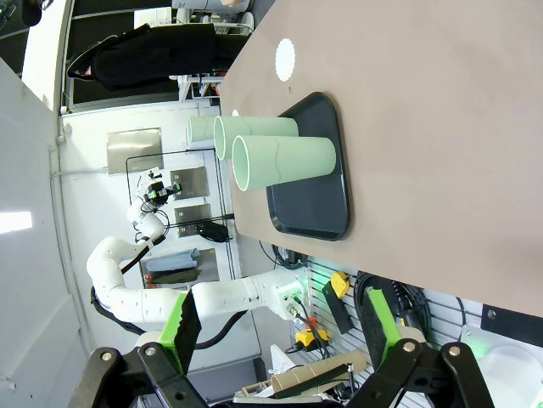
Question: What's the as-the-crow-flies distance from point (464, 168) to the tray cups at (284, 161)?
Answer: About 0.9 feet apart.

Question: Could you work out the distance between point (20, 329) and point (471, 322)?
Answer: About 10.3 feet.

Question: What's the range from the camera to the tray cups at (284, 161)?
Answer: 1.5 feet or so.

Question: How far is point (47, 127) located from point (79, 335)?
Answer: It comes to 9.4 feet.

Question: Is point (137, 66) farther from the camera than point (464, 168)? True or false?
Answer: true

